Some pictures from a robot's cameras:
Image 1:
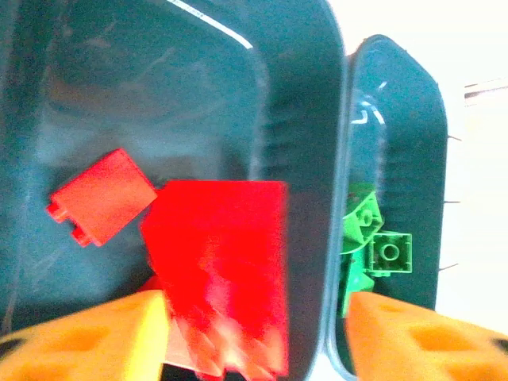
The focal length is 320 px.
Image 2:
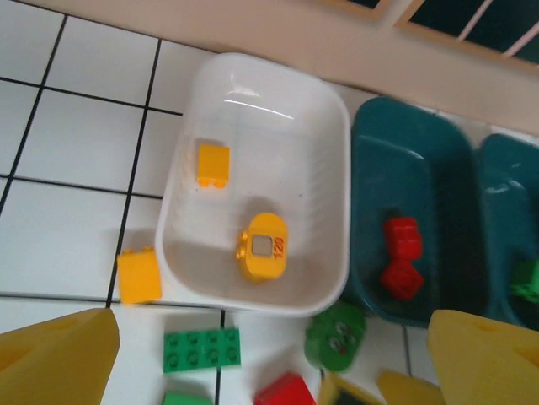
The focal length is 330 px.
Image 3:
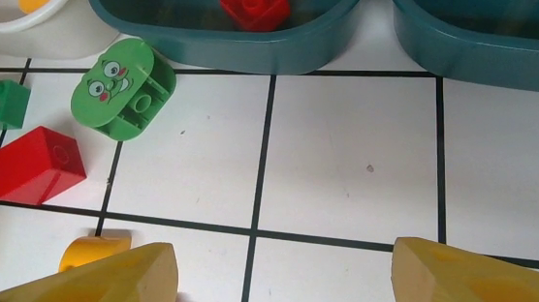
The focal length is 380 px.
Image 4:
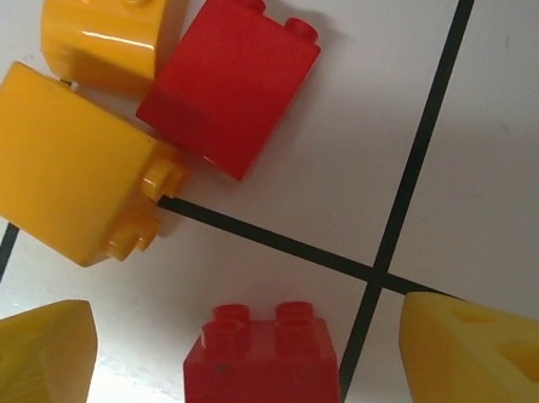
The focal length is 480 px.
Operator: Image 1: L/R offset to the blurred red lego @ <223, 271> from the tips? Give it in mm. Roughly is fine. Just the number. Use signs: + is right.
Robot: -9
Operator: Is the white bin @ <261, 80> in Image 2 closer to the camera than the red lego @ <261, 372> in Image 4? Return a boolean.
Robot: false
